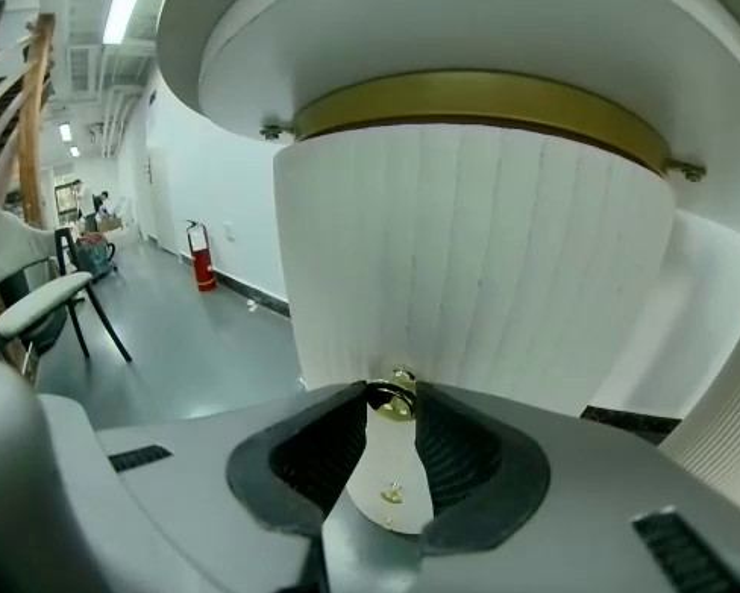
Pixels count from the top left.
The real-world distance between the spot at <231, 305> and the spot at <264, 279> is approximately 32.0 cm.
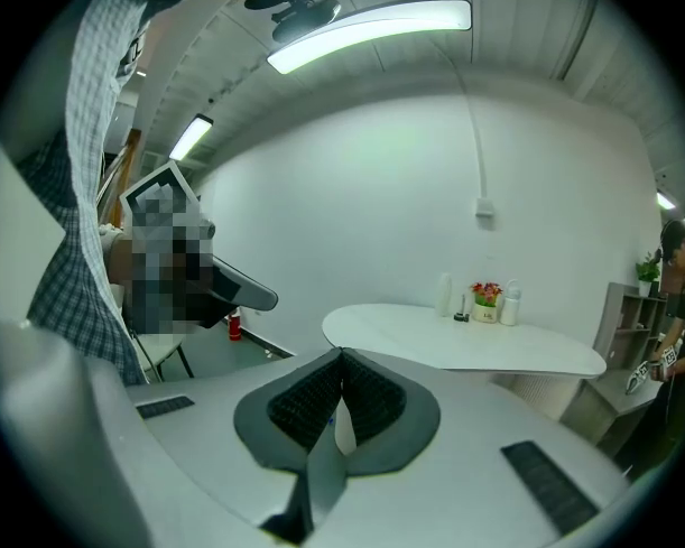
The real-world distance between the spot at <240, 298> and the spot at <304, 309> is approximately 117.4 cm.
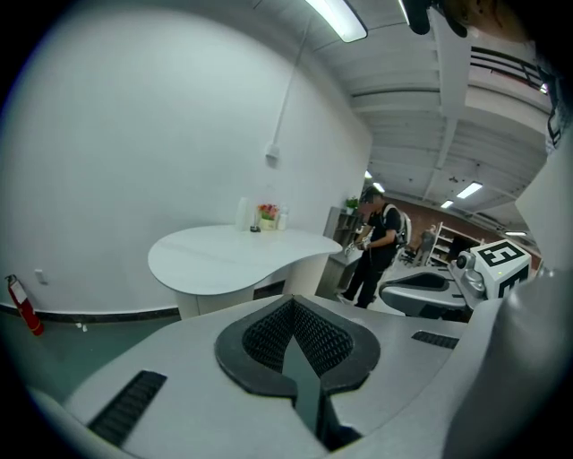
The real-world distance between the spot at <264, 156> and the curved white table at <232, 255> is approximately 72.9 cm.
